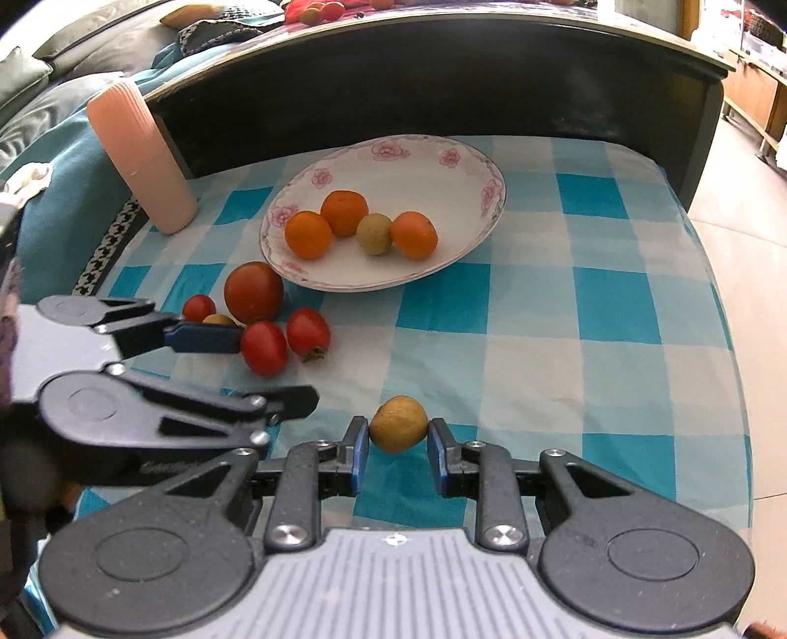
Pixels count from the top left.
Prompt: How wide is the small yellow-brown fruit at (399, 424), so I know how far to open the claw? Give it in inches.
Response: 1.0in

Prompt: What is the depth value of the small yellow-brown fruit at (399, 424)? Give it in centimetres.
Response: 13.7cm

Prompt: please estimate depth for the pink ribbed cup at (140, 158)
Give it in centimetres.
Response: 26.1cm

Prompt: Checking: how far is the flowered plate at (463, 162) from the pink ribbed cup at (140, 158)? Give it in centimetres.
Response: 30.6cm

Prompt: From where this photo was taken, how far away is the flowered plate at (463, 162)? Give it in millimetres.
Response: 267mm

